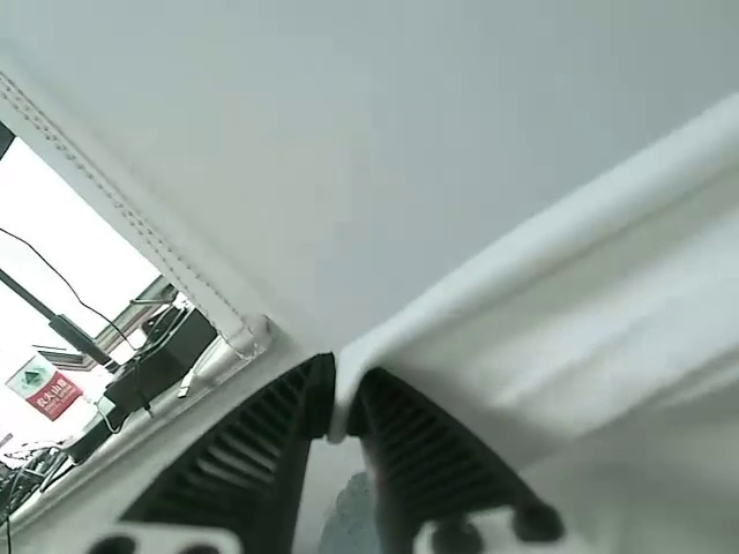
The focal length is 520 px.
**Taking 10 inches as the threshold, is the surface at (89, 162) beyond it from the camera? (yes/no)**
Yes.

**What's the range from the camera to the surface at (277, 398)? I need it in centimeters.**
11.0 centimeters.

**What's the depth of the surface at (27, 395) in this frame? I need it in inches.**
That's 24.5 inches.

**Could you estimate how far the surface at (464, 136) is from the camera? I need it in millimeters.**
482 millimeters.

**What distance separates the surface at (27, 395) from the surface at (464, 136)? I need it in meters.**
Approximately 0.581 meters.

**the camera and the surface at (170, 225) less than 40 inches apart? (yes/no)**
Yes.

